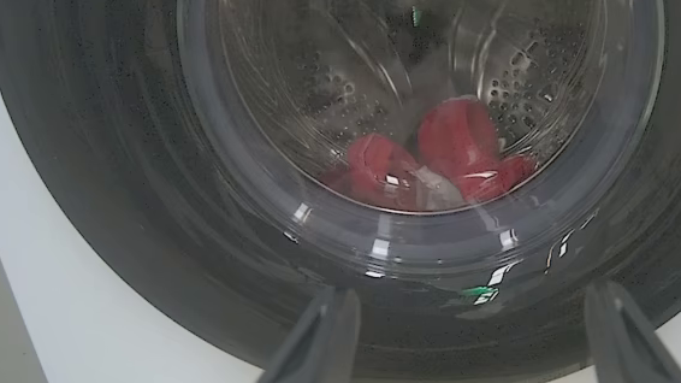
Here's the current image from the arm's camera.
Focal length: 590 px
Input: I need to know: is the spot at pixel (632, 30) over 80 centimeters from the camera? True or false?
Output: false
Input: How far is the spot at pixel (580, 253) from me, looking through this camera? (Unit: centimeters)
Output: 40.8 centimeters
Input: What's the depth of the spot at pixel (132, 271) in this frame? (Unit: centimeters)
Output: 43.1 centimeters
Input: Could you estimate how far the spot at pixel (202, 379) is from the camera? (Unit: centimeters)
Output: 51.6 centimeters
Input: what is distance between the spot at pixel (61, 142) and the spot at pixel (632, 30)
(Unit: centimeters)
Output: 36.6 centimeters
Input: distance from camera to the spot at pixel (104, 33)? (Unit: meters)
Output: 0.383 meters
